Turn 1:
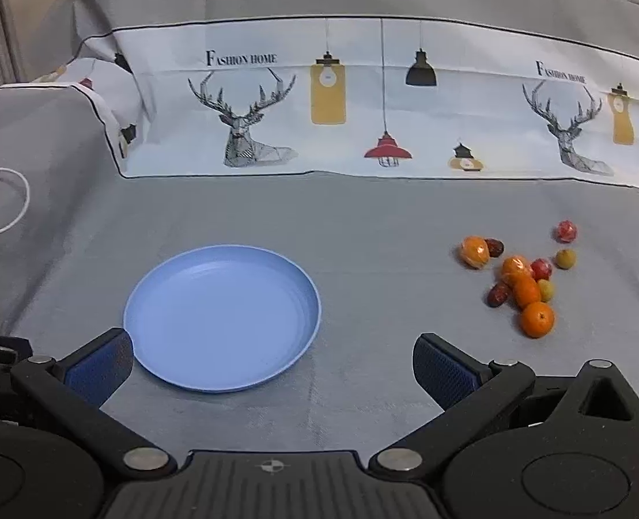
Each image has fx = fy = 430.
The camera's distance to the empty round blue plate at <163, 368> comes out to 14.5 in.
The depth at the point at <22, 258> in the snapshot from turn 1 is 15.6 in.
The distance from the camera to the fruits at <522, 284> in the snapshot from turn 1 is 17.4 in.
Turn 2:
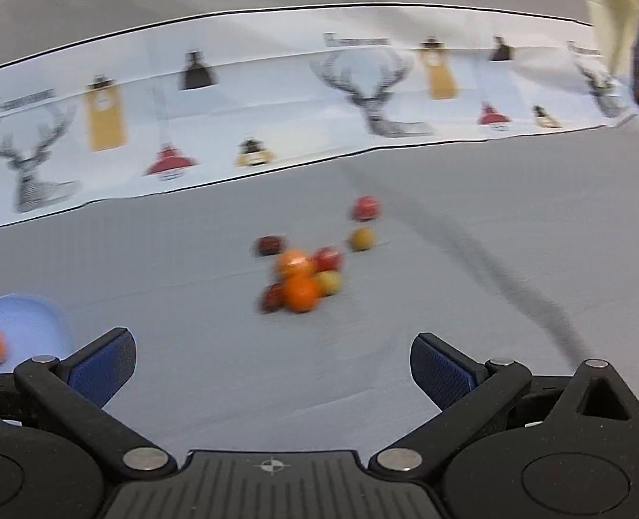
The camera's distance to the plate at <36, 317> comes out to 15.1 in.
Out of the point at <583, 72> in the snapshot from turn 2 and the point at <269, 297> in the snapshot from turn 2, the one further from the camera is the point at <583, 72> in the snapshot from turn 2.
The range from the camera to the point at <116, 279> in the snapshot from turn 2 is 17.8 in.
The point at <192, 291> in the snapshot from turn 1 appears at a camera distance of 17.6 in.
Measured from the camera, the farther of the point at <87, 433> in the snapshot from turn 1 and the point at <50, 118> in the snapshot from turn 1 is the point at <50, 118> in the snapshot from turn 1.
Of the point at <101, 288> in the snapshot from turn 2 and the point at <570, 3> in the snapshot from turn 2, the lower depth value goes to the point at <101, 288> in the snapshot from turn 2.
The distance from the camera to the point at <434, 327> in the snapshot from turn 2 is 15.9 in.
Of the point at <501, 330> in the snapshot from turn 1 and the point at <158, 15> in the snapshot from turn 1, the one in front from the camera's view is the point at <501, 330> in the snapshot from turn 1.
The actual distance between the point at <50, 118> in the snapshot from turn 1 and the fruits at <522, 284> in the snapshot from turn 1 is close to 24.5 in.
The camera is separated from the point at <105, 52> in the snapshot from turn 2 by 22.9 in.
